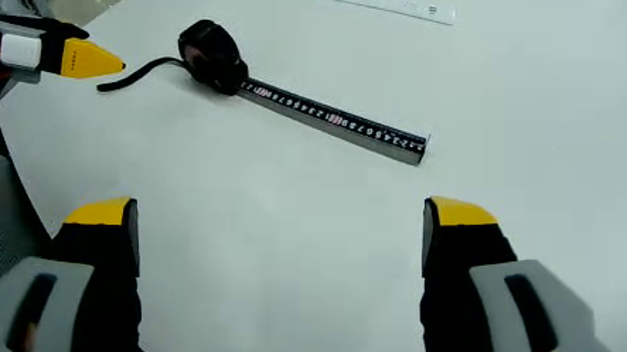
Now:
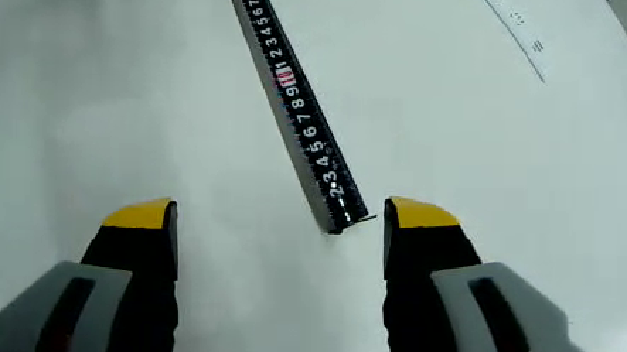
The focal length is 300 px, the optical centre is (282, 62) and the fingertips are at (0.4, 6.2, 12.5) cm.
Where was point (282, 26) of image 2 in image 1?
[310, 98]
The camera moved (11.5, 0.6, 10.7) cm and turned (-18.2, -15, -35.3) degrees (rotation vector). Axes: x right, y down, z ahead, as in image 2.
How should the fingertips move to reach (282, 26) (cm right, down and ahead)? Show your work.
In image 1: (310, 98)
Lens distortion: small
Corrected for the turn = (310, 98) rotated by (18.2, 15, 35.3) degrees = (390, 42)
Parallax in x = 390 - 282 = 108 px
Pixels from centre = 390 - 282 = 108 px
Depth = (focal length * move right - pixels from centre * move ahead) / parallax = (300 * 11.5 - 108 * 10.7) / 108 = (3450 - 1155.6) / 108 = 2294.4 / 108 = 21.2 cm
Right of the camera = (x - centre x) * depth / focal length = (282 - 282) * 21.2 / 300 = 0.0 cm
Down from the camera = (y - centre y) * depth / focal length = (26 - 62) * 21.2 / 300 = -2.5 cm
Offset = (right, down, depth) - fingertips = (0.0, -2.5, 21.2) - (0.4, 6.2, 12.5) = (-0.4, -8.7, 8.7) cm
Is that point where the fingertips would close? no
